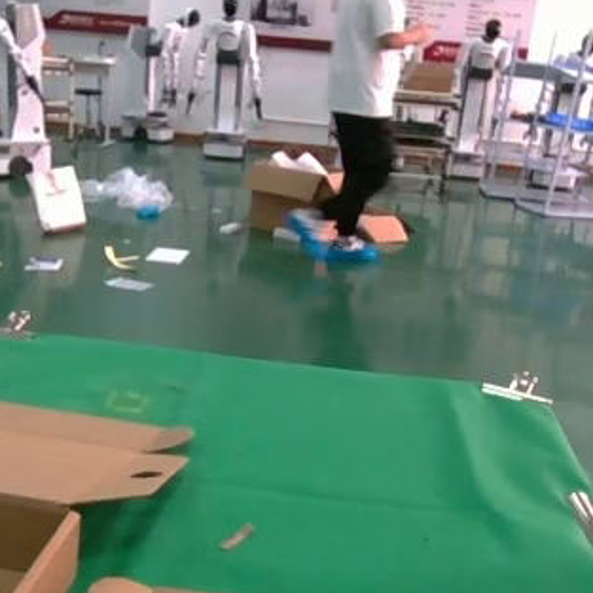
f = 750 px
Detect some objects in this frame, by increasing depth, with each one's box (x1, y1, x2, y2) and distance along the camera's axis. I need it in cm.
1. open brown cardboard box: [248, 161, 407, 244]; 445.7 cm
2. clear plastic bag: [80, 167, 172, 210]; 515.2 cm
3. white humanoid robot: [453, 19, 512, 167]; 647.4 cm
4. open brown cardboard box: [402, 61, 455, 95]; 664.5 cm
5. white humanoid robot: [121, 9, 201, 144]; 694.3 cm

